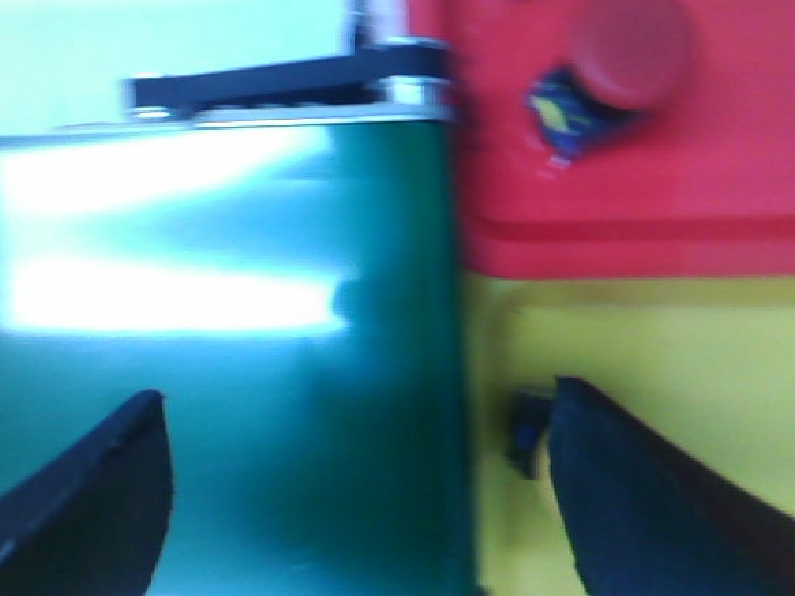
The gap from the gripper tips to the yellow tray at pixel (659, 337) is around 198 millimeters.
The camera is separated from the red tray at pixel (686, 202) by 276 millimeters.
The approach-axis offset between the TCP and the red button at pixel (611, 63) is 114 millimeters.
Depth aside, aligning with the red button at pixel (611, 63) needs a move of 74 millimeters right and 53 millimeters up.
The side of the gripper that the red tray at pixel (686, 202) is on is the right.
